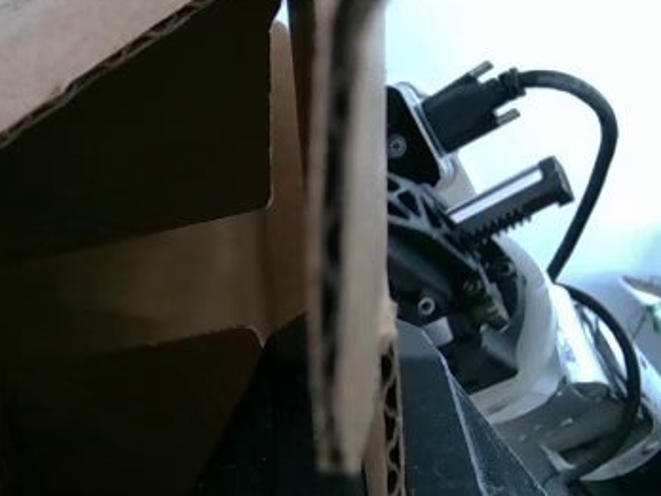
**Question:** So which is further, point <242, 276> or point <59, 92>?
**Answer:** Point <242, 276>.

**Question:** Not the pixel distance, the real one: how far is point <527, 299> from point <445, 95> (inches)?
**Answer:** Around 2.8 inches.

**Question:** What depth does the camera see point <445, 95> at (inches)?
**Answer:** Around 10.0 inches.

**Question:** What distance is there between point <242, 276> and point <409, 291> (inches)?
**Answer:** Around 2.5 inches.

